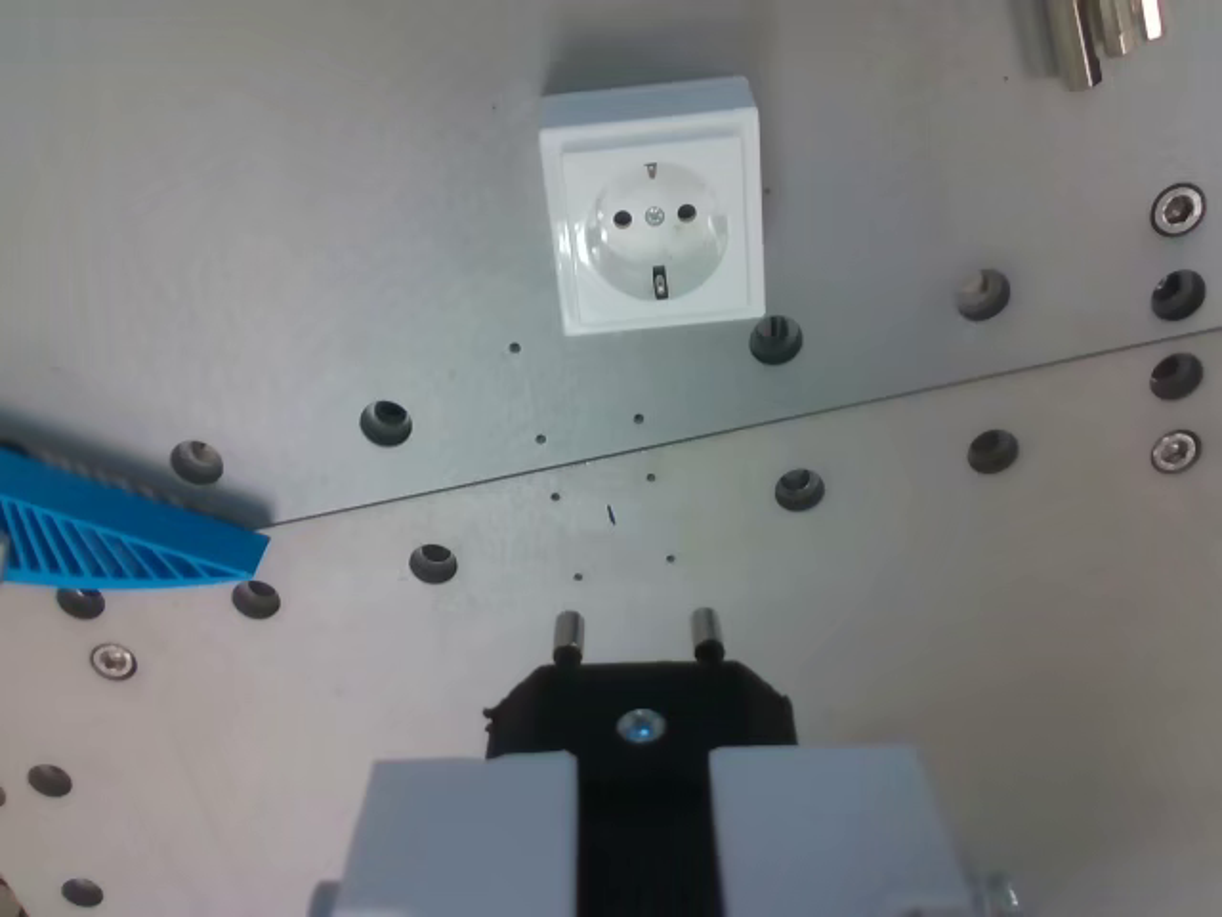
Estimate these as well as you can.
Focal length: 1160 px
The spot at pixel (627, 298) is 5.1 centimeters above the tabletop.
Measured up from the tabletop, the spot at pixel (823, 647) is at 0.0 centimeters.
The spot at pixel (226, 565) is 3.2 centimeters above the tabletop.
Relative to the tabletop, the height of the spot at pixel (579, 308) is 5.0 centimeters.
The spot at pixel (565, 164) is 5.1 centimeters above the tabletop.
